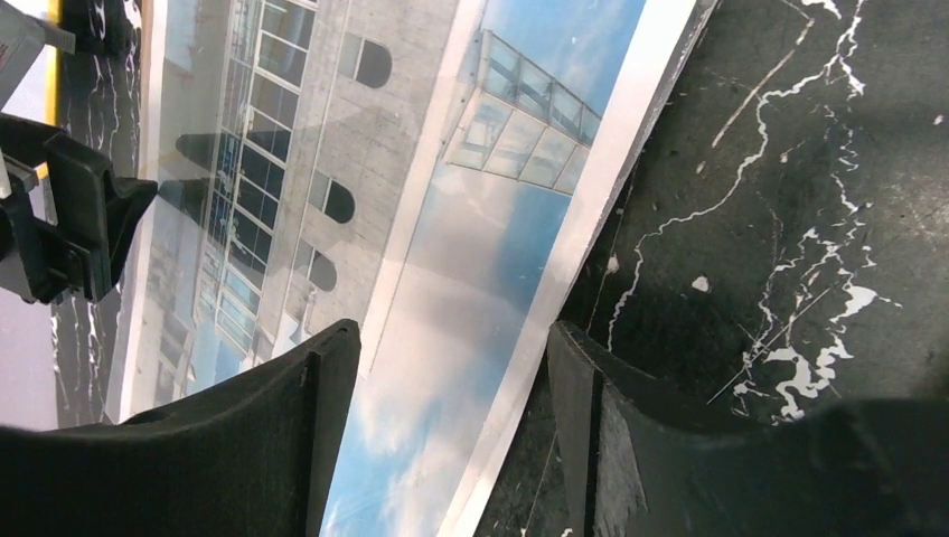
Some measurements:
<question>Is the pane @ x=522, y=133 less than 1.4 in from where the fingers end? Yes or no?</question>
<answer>No</answer>
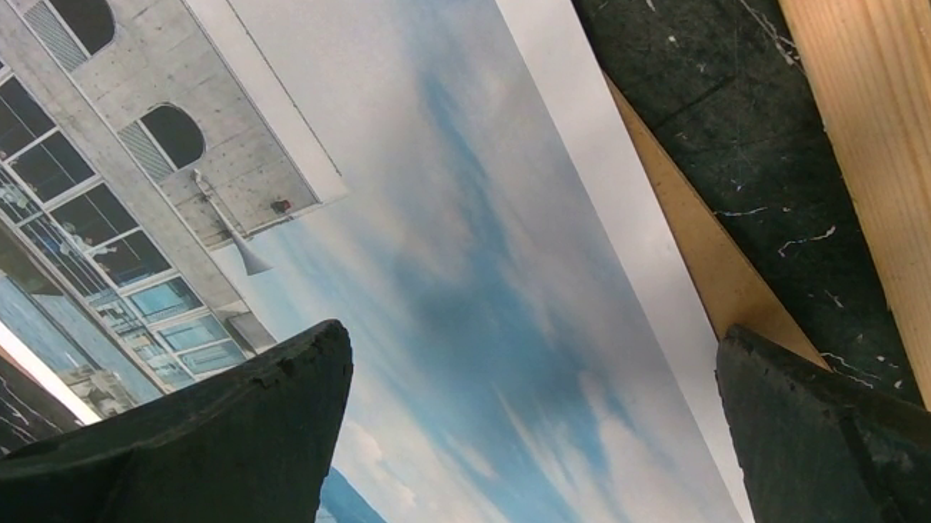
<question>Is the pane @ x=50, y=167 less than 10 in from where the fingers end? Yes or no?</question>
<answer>Yes</answer>
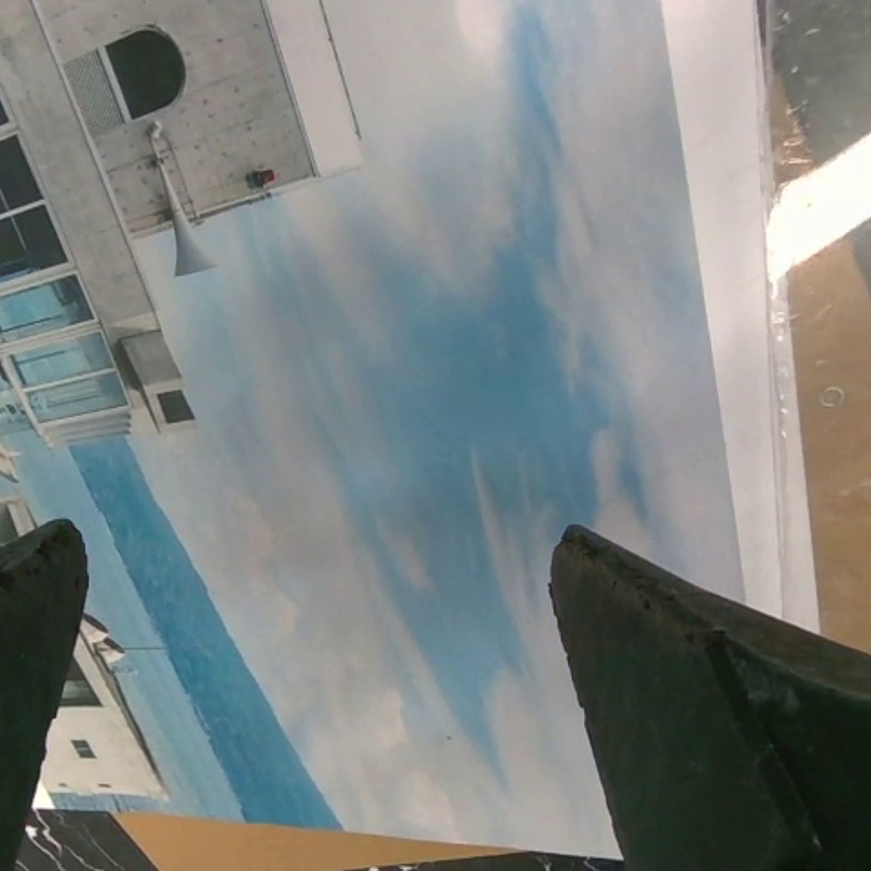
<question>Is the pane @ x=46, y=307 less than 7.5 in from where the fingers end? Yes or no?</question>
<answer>Yes</answer>
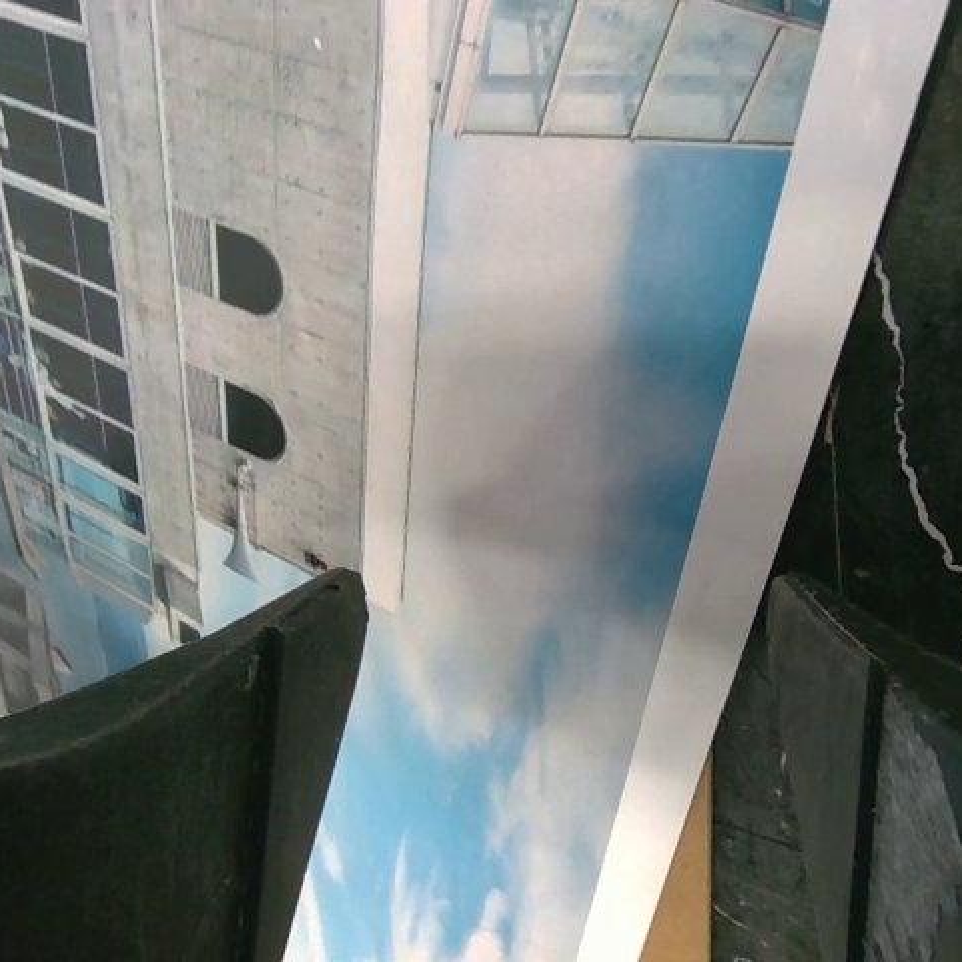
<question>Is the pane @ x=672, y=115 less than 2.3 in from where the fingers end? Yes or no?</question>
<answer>No</answer>
